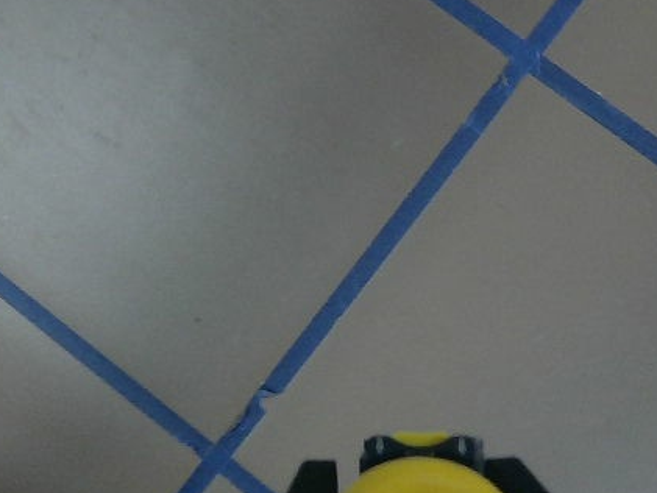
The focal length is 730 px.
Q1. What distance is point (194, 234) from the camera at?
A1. 0.354m

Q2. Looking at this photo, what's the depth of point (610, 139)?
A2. 0.320m

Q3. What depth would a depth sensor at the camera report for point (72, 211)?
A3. 0.363m

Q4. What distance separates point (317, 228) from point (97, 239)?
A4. 0.110m

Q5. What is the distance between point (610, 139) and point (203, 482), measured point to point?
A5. 0.253m

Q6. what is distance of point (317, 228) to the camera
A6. 0.344m

